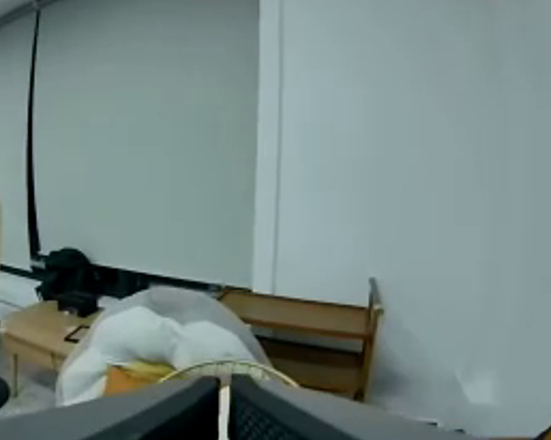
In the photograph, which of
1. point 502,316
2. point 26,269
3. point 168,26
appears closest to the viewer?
point 502,316

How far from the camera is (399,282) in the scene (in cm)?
140.6

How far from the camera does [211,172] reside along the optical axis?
1722 millimetres

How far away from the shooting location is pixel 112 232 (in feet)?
6.340

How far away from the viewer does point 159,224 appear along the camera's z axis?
1.835 meters

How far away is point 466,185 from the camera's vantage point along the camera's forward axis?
1.293m

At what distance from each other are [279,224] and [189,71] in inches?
39.85

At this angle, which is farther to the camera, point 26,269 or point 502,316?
point 26,269

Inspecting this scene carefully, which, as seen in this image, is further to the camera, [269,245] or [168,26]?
[168,26]

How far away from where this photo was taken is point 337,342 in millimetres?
1489

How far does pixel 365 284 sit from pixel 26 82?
9.173ft

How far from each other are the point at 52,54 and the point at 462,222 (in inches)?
110.57

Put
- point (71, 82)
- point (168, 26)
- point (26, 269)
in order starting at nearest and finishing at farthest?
1. point (168, 26)
2. point (71, 82)
3. point (26, 269)

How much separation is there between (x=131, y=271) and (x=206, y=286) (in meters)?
0.566

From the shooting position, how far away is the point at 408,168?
1346mm

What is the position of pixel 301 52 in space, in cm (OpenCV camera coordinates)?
(13.0, -75.9, 138.7)

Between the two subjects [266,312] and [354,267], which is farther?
[354,267]

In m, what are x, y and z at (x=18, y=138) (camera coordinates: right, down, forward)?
(-2.050, -0.670, 2.083)

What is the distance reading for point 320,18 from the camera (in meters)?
1.349

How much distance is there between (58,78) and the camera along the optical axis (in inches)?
75.74

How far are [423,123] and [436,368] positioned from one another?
3.624ft

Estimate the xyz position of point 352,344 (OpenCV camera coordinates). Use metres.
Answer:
(0.370, 0.580, 1.467)

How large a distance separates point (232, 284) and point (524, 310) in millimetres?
1372
